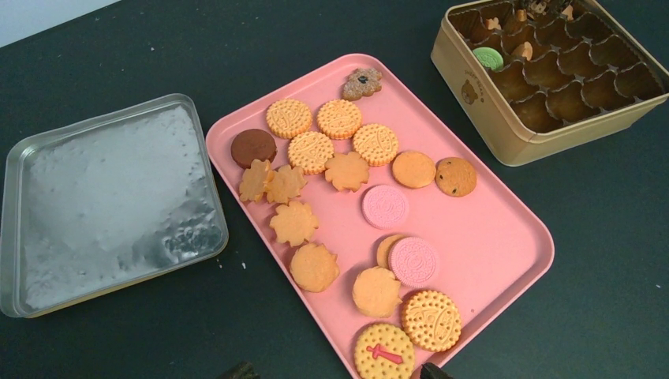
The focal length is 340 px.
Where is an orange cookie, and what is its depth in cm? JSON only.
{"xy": [289, 112], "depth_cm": 36.2}
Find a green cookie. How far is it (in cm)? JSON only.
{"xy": [486, 54], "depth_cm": 36.5}
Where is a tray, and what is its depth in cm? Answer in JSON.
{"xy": [114, 219], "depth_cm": 31.6}
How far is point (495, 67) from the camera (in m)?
0.359
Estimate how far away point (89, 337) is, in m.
0.278
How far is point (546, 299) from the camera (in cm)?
29.9
